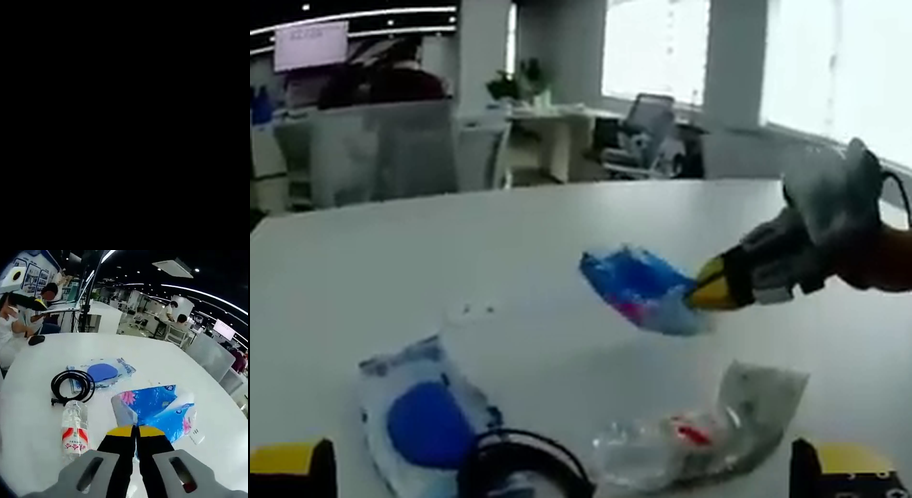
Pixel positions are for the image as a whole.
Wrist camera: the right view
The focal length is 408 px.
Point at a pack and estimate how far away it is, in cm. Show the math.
Position in the image: (630, 285)
Edges: (626, 318), (665, 260)
Size in pixels = sqrt((665 - 626)**2 + (318 - 260)**2) = 70 px
Actual size ~ 7.0 cm
Distance from the camera = focal length * actual size / size in pixels = 408 * 7.0 / 70 = 40.8 cm
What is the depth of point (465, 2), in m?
4.508
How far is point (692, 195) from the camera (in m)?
0.969
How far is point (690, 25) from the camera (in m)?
3.012
